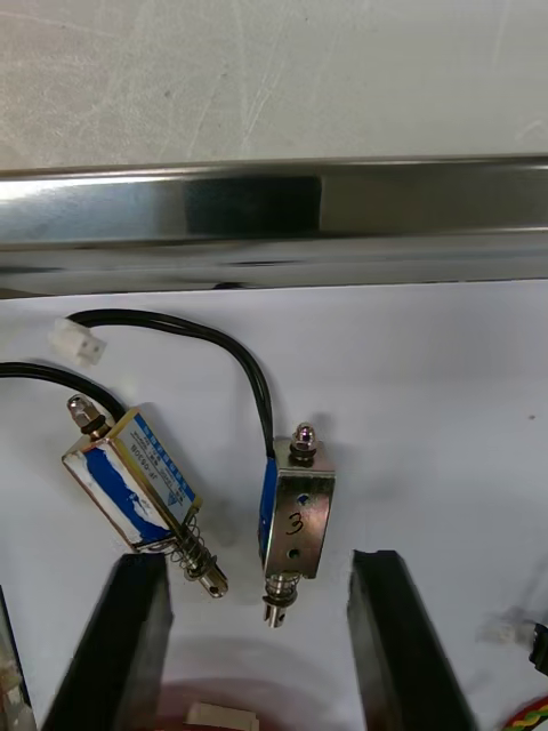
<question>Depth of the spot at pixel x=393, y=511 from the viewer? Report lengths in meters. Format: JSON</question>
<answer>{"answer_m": 0.121}</answer>
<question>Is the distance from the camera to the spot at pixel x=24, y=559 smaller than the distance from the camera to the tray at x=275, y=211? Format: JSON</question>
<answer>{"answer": false}</answer>
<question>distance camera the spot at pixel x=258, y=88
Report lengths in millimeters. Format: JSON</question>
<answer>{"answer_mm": 92}</answer>
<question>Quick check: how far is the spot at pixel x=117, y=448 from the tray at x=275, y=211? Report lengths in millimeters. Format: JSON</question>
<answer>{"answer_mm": 60}</answer>
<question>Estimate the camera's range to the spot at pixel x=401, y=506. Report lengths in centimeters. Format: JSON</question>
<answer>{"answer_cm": 12.1}</answer>
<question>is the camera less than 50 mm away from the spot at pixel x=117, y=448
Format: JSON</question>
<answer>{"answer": false}</answer>
